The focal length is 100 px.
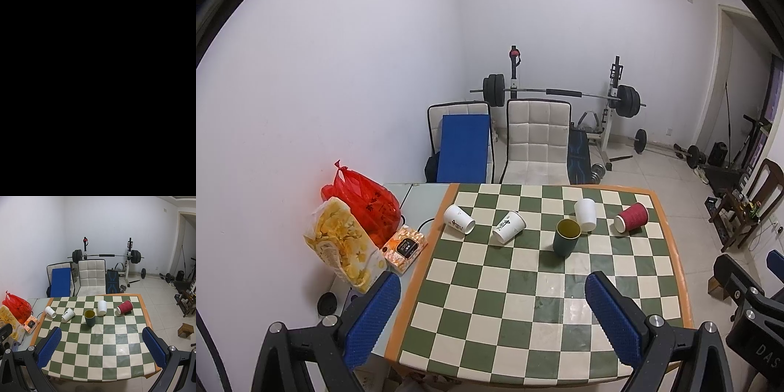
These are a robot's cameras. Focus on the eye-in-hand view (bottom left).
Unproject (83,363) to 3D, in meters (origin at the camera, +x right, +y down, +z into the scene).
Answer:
(-0.083, 0.376, 0.426)

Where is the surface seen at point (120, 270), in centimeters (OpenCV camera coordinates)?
(56.5, -59.8, 238.9)

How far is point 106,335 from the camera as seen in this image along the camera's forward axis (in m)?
0.560

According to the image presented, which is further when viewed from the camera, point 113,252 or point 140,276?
point 140,276

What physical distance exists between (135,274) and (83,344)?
2.474 meters

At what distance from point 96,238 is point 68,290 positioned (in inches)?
57.91

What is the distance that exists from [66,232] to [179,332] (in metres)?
3.016

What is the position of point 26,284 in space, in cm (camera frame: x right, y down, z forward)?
(-78.2, -11.0, 84.2)

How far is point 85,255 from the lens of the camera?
6.392ft

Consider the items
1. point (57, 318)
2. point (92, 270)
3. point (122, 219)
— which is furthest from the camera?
point (122, 219)

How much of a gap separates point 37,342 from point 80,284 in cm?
105.1

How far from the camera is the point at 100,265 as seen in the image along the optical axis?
1293 mm

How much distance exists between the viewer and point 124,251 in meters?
2.156

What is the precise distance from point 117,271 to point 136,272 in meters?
0.690

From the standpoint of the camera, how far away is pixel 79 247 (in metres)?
2.099

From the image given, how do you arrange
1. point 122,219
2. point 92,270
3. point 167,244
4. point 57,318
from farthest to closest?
point 167,244
point 122,219
point 92,270
point 57,318

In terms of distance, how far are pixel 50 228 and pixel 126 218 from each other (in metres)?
1.587

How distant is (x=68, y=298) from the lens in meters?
0.831

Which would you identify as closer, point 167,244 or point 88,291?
point 88,291

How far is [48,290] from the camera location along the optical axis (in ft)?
4.267

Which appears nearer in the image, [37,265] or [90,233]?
[37,265]

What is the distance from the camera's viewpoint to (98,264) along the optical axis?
4.224 ft

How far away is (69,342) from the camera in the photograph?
1.723ft
